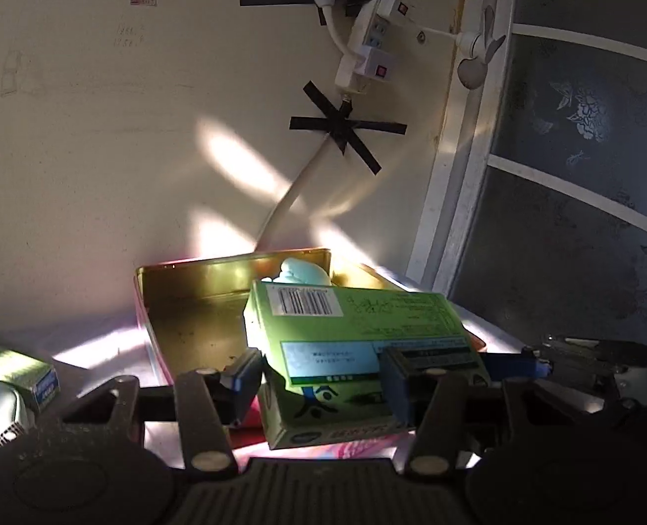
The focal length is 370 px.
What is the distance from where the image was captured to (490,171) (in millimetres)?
653

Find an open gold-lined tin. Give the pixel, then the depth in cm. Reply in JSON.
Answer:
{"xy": [190, 292], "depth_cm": 46.7}

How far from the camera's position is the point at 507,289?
658mm

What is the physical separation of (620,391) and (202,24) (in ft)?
1.647

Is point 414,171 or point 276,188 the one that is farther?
point 414,171

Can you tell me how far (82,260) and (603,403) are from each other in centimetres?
50.5

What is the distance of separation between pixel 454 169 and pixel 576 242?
0.272 metres

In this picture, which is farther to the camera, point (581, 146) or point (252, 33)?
point (581, 146)

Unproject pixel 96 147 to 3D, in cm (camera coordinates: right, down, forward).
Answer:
(-25.0, -12.9, 33.9)

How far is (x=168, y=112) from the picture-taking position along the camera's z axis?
14.73 inches

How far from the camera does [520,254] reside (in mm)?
627

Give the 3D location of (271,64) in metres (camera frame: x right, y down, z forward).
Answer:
(-0.066, -0.255, 0.423)

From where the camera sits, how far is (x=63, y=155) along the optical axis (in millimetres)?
318

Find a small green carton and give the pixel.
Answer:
(6, 367)

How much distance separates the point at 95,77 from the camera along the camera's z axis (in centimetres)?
30.4

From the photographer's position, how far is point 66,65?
0.277 m

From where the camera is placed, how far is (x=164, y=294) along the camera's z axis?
44.3cm

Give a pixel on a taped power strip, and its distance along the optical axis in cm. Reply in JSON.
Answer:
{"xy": [368, 46], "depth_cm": 41.6}

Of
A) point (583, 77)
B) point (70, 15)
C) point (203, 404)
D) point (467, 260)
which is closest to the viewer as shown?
point (203, 404)

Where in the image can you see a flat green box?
(353,343)

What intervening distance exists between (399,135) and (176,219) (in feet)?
1.295
